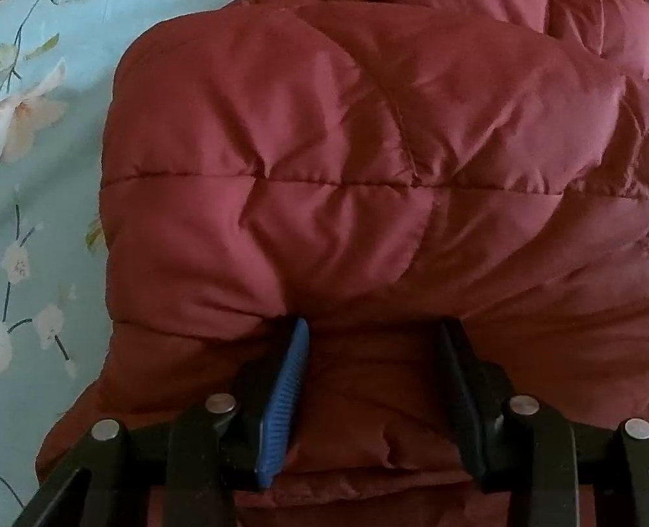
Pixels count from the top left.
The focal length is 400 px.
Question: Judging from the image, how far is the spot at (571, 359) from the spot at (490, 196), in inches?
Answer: Estimated: 2.3 in.

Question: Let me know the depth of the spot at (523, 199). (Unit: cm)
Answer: The depth is 10.0 cm.

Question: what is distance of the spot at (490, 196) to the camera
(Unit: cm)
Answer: 10.0 cm or so.

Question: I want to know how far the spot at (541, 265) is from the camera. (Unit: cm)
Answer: Estimated at 10.3 cm.

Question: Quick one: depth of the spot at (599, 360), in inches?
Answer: That's 3.9 in.

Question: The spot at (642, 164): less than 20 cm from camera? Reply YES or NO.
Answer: YES

